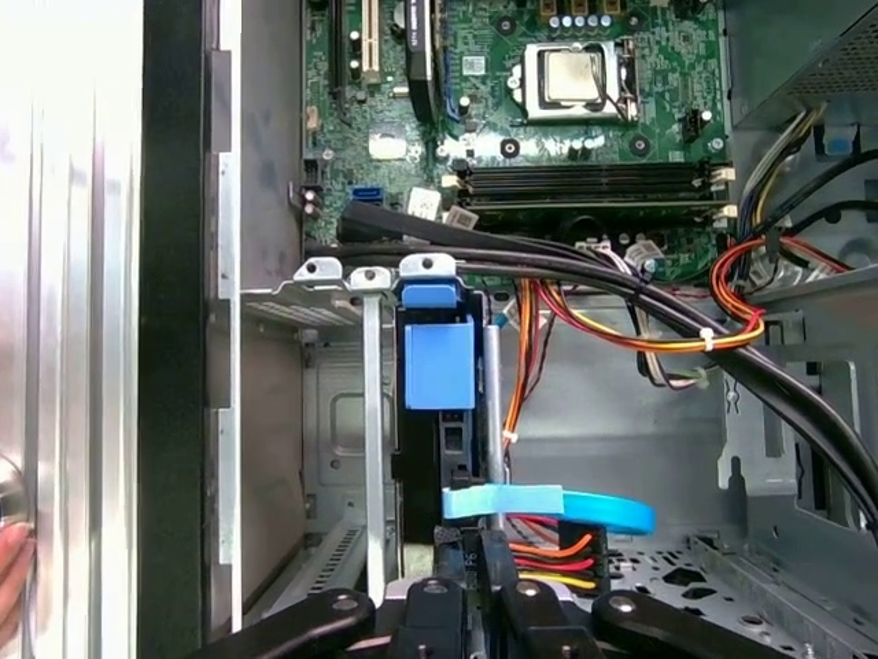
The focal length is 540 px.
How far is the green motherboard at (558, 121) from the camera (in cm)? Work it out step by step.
Real size ~ 24.5 cm
Opposite edges: (305, 121), (725, 121)
Apparent size = 725 - 305 = 420 px
Depth = focal length * real size / apparent size = 540 * 24.5 / 420 = 31.5 cm
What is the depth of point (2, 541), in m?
0.304
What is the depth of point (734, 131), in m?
0.321
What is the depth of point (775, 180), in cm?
31.2
